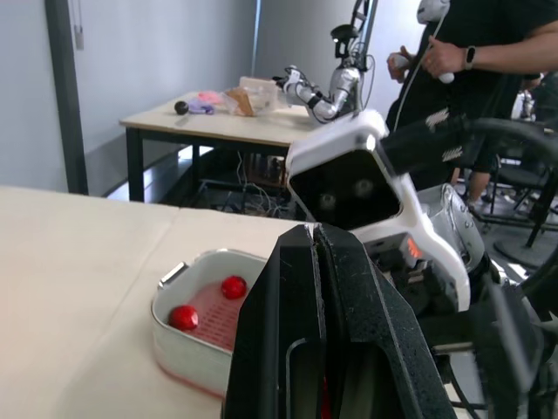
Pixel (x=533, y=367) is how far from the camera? 12.3 cm
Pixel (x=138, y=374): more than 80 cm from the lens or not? no
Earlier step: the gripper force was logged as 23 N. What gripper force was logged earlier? The gripper force was logged as 23 N.
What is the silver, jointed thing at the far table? It is a robotic arm with a hand-like end.
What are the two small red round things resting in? They are resting in a pale, rounded container with a pinkish-red bottom.
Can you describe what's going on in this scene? A black gripper is held near a light-coloured table with a pale container holding red round objects. Behind it are other robotic equipment and a second table with assorted items and a silver robotic arm. A person in dark clothes stands on the right, holding a white device.
